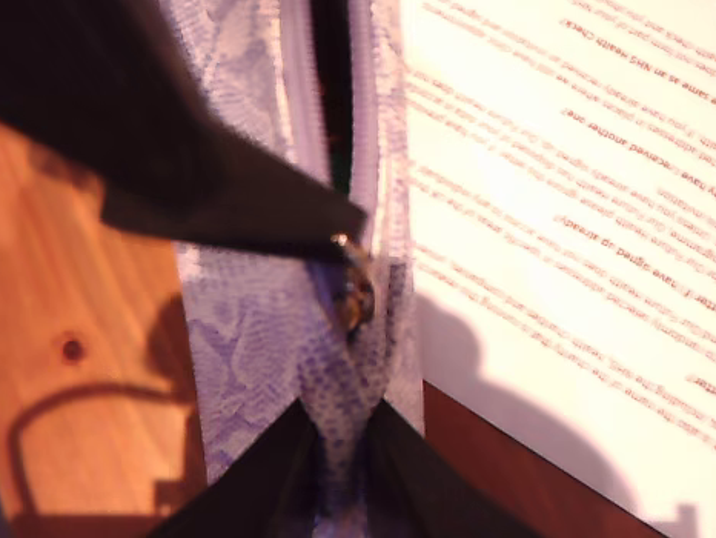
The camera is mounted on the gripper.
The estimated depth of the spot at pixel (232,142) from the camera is 9.8cm.
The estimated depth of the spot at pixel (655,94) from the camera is 21.6cm.
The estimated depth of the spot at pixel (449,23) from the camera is 22.3cm.
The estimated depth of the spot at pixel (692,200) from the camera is 20.8cm.
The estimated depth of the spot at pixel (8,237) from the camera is 21.1cm.
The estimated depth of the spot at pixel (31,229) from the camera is 21.2cm.
